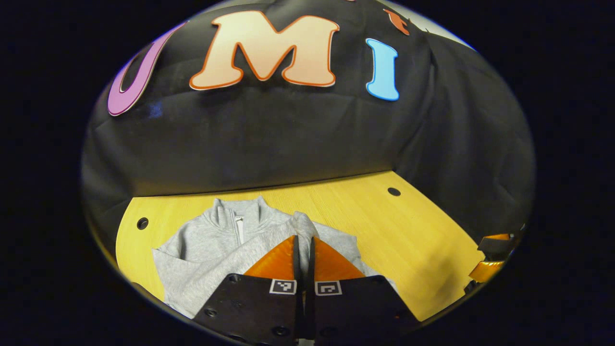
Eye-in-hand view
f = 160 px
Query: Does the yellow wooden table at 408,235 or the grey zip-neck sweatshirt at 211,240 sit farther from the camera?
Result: The yellow wooden table.
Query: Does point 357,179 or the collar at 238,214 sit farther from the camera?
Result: Point 357,179.
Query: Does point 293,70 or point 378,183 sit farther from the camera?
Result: Point 378,183.
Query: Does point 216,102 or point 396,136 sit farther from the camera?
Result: Point 396,136.
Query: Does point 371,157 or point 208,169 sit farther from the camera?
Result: Point 371,157.
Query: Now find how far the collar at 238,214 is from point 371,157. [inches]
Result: Approximately 19.1 in.
